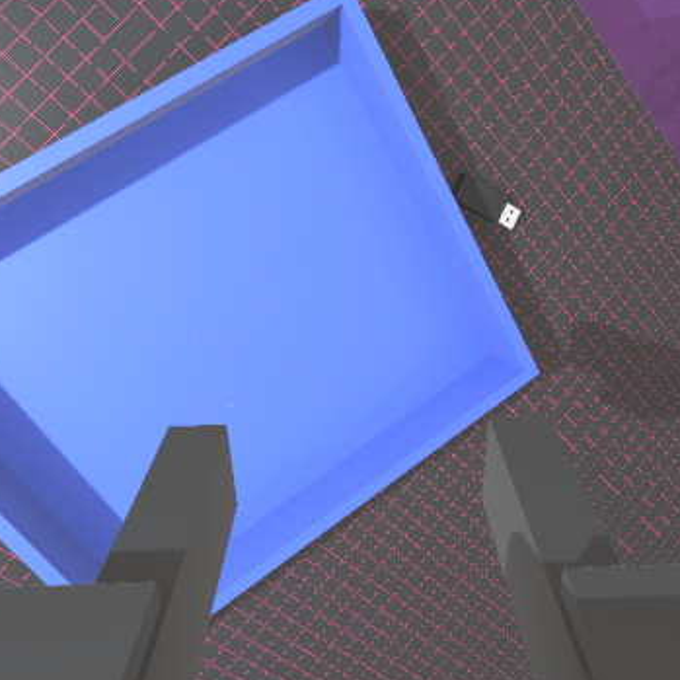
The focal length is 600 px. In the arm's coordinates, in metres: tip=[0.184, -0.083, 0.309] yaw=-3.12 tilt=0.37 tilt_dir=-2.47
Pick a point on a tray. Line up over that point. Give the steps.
Tray: at (199, 306)
Where the gripper would land: (236, 296)
Gap right in the image ≈ -0.018 m
Gap up in the image ≈ -0.004 m
Image right, in the arm's axes = (cos(yaw), sin(yaw)) = (cos(-3.12), sin(-3.12)) = (-1.000, -0.022)
Image up, in the arm's axes = (-sin(yaw), cos(yaw)) = (0.022, -1.000)
Move = gap right · image right + gap up · image up = -0.018 · (-1.000, -0.022) + (-0.004) · (0.022, -1.000) = (0.018, 0.004) m
New position = tip + move = (0.184, -0.083) + (0.018, 0.004) = (0.202, -0.079) m
Distance to move = √(0.018² + 0.004²) = 0.018 m
Lined up to begin with (within 0.02 m)? 0.018 < 0.02, so yes
